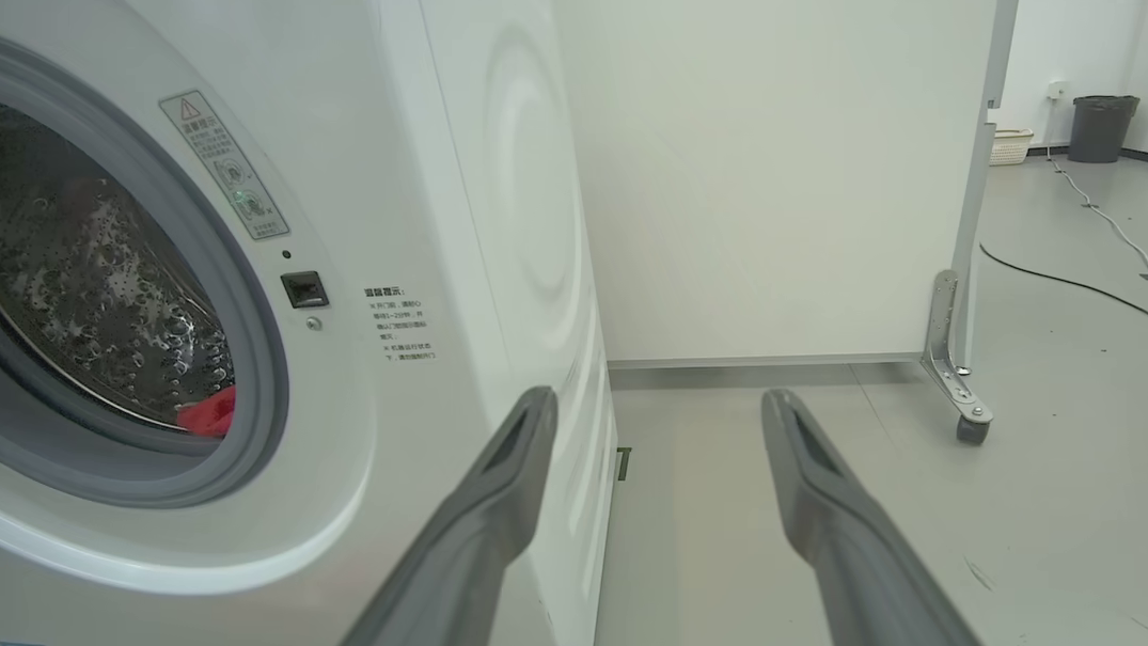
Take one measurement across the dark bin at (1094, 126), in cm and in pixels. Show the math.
Actual span ≈ 22.7 cm
Edge pixels: (1072, 124), (1126, 131)
Span in the image = √((1126 - 1072)² + (131 - 124)²) = 54 px
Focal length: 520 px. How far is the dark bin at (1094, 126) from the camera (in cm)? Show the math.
Distance from the camera = focal length × actual span / span in the image = 520 × 22.7 / 54 = 218.6 cm
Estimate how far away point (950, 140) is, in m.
0.727
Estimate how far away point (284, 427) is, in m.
0.341
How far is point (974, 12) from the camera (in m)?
0.646
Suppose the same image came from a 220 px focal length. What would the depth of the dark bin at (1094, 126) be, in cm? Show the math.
Distance from the camera = focal length × actual span / span in the image = 220 × 22.7 / 54 = 92.5 cm
